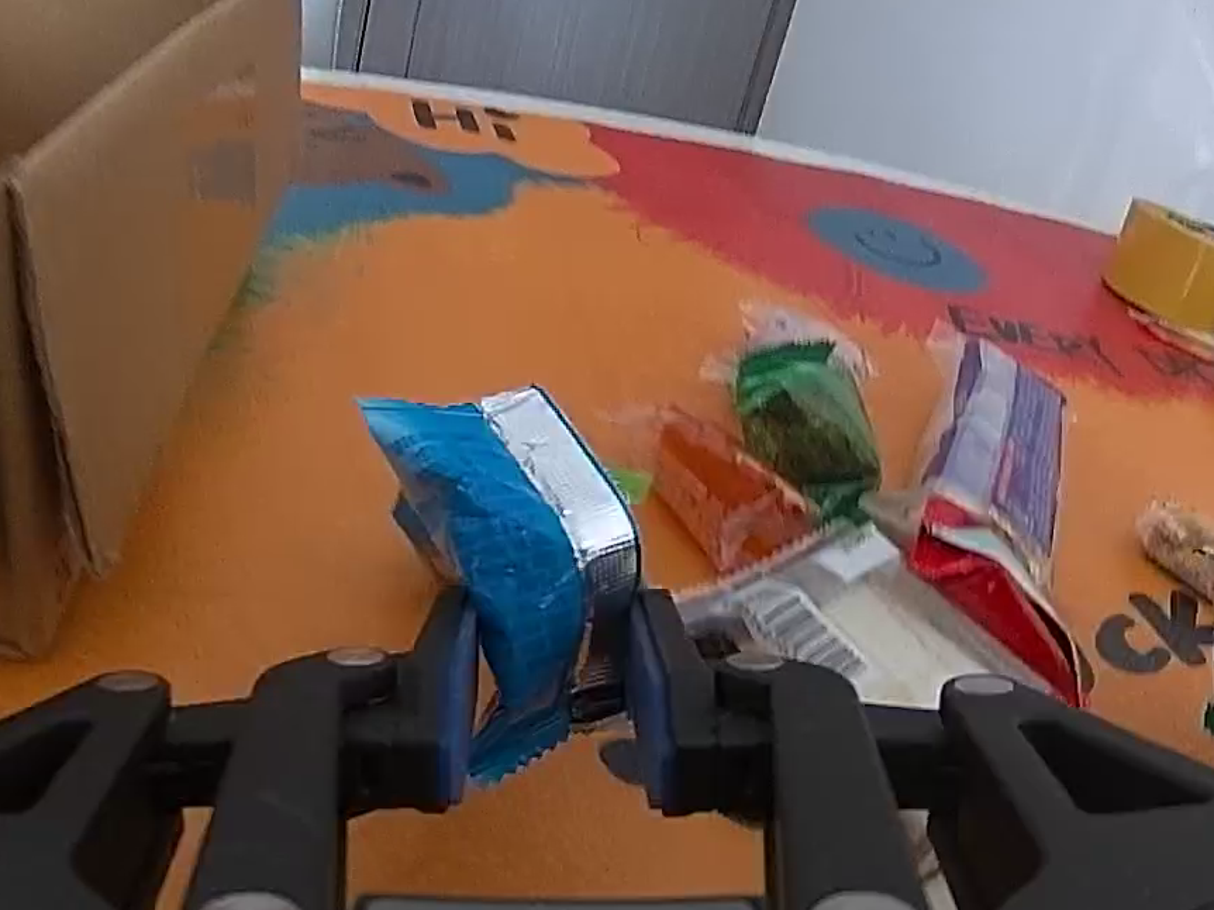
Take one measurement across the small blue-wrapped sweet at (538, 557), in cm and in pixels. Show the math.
Real size: about 2.5 cm
Edges: (461, 581), (635, 529)
Size in the image = sqrt((635 - 461)^2 + (581 - 529)^2) = 182 px
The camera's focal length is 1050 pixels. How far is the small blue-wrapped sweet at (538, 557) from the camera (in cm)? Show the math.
Distance from the camera = focal length * real size / size in the image = 1050 * 2.5 / 182 = 14.4 cm
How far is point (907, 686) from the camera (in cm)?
19.2
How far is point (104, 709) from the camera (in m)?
0.088
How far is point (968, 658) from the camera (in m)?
0.203
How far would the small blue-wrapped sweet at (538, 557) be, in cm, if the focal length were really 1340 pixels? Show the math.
Distance from the camera = focal length * real size / size in the image = 1340 * 2.5 / 182 = 18.4 cm
